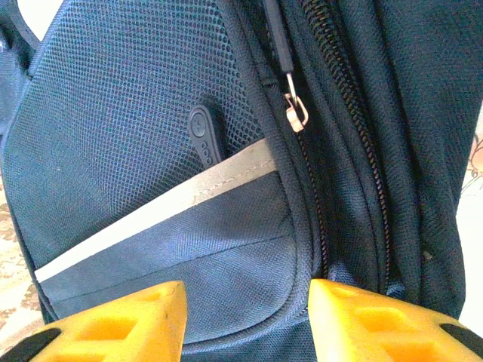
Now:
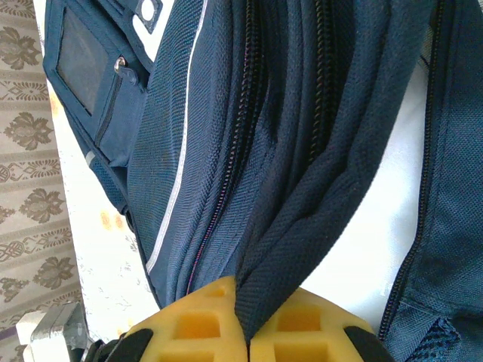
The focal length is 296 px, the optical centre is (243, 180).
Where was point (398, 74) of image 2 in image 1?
moved
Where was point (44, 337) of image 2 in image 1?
out of view
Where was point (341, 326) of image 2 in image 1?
on the gripper
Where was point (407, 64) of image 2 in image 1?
moved
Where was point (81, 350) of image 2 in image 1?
out of view
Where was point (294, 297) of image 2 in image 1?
on the gripper
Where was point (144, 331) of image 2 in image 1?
on the gripper
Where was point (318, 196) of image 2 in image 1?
moved
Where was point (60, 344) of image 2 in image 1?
out of view
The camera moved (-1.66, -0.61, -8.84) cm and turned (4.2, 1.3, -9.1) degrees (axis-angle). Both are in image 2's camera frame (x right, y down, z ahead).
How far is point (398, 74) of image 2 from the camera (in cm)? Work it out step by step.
In image 1: it moved, so can't triangulate
Estimated depth ≈ 7.4 cm
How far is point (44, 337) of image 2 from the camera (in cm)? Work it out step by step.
In image 1: out of view, so can't triangulate
Estimated depth ≈ 21.7 cm
